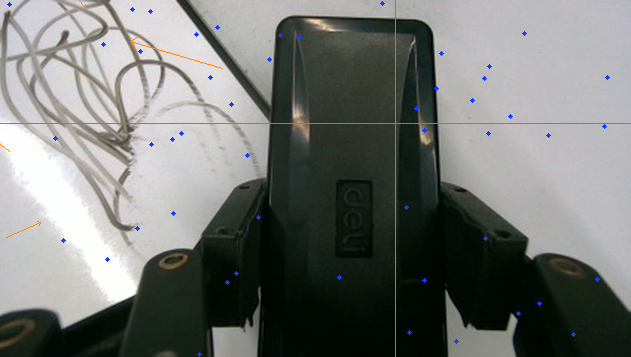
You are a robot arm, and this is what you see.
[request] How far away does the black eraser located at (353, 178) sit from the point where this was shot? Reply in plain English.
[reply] 79 mm or so.
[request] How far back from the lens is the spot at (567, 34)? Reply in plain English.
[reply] Somewhere near 154 mm.
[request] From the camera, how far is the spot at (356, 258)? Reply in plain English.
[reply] That's 76 mm.
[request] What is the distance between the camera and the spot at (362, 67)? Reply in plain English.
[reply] Approximately 85 mm.
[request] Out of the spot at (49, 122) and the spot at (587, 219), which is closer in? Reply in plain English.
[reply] The spot at (49, 122) is the nearer one.
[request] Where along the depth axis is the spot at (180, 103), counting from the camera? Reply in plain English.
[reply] The camera is 118 mm from the spot at (180, 103).
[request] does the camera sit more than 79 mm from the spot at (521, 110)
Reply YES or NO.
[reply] YES.
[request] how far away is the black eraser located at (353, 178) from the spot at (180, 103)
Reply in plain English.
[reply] I'd say 75 mm.
